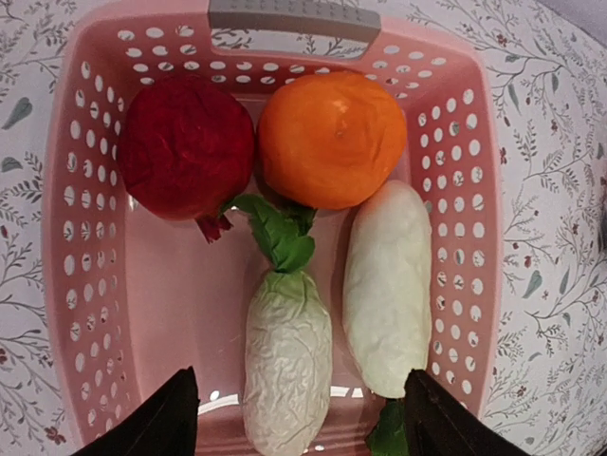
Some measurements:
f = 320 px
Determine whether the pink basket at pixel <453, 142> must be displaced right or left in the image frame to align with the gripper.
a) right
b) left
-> b
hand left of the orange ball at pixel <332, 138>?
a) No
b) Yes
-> b
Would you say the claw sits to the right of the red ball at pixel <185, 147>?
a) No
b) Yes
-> b
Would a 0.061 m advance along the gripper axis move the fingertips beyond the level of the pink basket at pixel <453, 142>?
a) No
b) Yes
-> a
